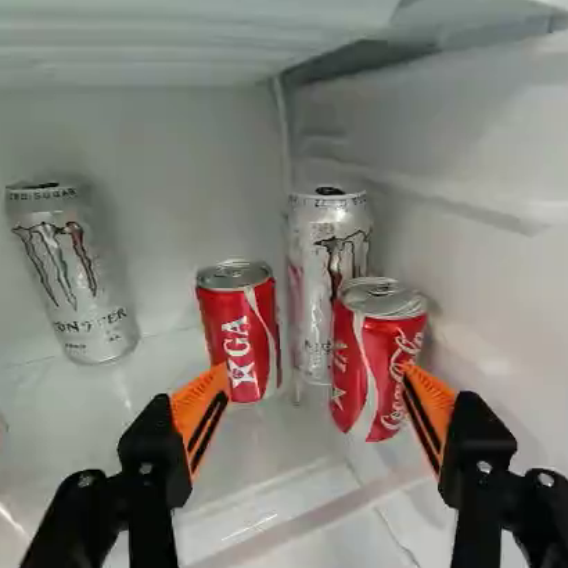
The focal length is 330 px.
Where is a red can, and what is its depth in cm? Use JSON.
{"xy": [237, 330], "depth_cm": 23.0}
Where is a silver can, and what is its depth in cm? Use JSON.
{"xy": [327, 279], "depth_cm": 22.9}
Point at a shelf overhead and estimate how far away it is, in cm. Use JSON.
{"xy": [135, 29], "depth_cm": 11.4}
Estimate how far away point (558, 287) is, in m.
0.146
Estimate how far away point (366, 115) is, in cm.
23.4
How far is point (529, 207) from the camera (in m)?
0.148
